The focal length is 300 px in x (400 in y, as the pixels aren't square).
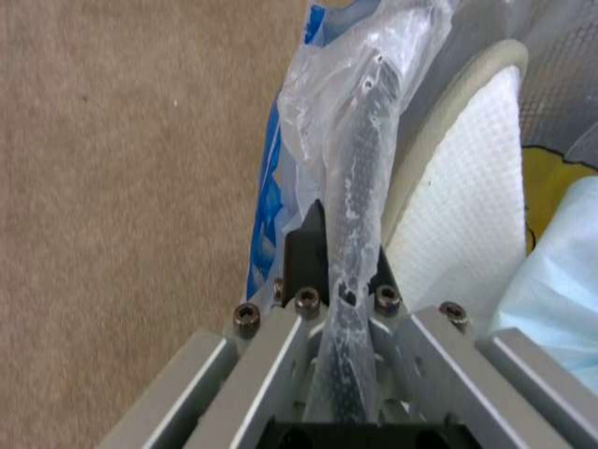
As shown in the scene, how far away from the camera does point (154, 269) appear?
0.359m

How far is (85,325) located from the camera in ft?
1.071

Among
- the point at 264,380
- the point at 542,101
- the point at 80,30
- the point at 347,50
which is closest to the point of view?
the point at 264,380

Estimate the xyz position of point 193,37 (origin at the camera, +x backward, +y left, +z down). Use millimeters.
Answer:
(-460, 162, -213)

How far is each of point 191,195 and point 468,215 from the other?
338 mm

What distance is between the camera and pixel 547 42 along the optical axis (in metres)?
0.143

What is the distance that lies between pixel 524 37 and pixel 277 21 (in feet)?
1.443

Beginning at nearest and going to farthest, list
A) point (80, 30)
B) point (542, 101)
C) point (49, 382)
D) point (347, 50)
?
point (347, 50)
point (542, 101)
point (49, 382)
point (80, 30)

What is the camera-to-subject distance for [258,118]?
0.450m

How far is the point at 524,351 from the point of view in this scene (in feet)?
0.246

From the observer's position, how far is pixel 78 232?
0.348 metres

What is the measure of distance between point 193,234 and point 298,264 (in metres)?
0.299

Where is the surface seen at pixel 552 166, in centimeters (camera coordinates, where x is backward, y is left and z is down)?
(-17.3, -14.3, -2.5)

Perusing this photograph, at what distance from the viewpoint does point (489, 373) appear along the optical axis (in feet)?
0.227

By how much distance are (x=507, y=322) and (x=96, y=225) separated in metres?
0.400

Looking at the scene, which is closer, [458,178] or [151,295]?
[458,178]

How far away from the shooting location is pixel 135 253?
35.8 cm

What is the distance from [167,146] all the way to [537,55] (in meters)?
0.388

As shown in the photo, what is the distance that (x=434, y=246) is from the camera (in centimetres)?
13.9

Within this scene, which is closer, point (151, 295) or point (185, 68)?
point (151, 295)

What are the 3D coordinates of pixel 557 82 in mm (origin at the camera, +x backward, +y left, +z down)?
(-151, -128, -53)

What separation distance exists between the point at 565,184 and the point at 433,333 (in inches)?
5.89
